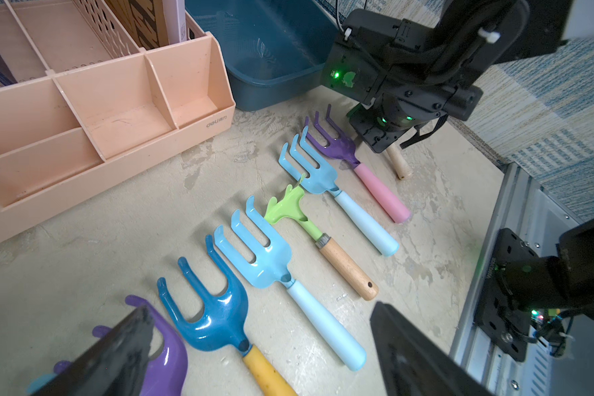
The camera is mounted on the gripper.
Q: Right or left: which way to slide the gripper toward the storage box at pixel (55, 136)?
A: left
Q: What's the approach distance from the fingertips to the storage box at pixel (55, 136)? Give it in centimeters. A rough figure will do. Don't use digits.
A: thirteen centimetres
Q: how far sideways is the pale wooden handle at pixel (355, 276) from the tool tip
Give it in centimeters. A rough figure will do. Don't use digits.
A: eleven centimetres to the right
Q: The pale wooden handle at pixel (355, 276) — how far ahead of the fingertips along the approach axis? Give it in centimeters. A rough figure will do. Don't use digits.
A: thirteen centimetres
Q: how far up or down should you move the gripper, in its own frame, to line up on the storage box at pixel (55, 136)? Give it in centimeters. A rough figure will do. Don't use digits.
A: four centimetres up
